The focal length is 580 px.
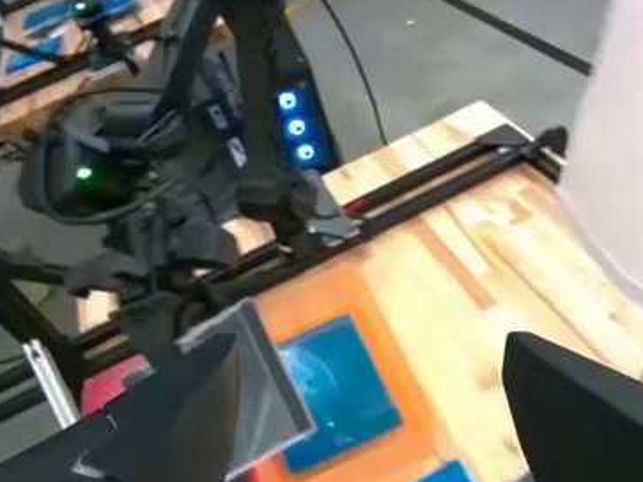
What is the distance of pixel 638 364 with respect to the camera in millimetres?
600

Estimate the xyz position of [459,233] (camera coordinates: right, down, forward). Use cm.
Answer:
(19.5, -1.1, 81.2)

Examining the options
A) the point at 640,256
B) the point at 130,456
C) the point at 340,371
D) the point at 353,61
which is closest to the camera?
the point at 130,456

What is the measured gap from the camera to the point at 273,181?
741mm

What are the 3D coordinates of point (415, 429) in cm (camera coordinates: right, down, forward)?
(10.2, 20.6, 61.8)

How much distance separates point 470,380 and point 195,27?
47.8 cm

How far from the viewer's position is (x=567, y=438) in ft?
0.27

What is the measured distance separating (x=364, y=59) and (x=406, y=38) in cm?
27.3

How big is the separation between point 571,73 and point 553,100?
0.674 feet

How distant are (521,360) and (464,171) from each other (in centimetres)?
82.0

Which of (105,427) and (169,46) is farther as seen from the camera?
(169,46)

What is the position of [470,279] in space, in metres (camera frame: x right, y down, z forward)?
(0.194, 0.050, 0.747)

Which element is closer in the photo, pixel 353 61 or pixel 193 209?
pixel 193 209

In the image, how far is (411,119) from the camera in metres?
2.58

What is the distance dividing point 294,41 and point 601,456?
219.9cm

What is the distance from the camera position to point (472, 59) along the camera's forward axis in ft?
9.19

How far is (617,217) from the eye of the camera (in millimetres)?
340

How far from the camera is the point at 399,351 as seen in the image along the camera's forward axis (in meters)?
0.69

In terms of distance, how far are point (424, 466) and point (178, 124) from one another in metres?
0.42

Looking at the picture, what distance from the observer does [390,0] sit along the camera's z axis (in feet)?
11.59

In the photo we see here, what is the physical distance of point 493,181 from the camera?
86.6cm

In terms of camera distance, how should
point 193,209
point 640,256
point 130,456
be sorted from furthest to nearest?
point 193,209 → point 640,256 → point 130,456

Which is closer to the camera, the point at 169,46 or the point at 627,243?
the point at 627,243
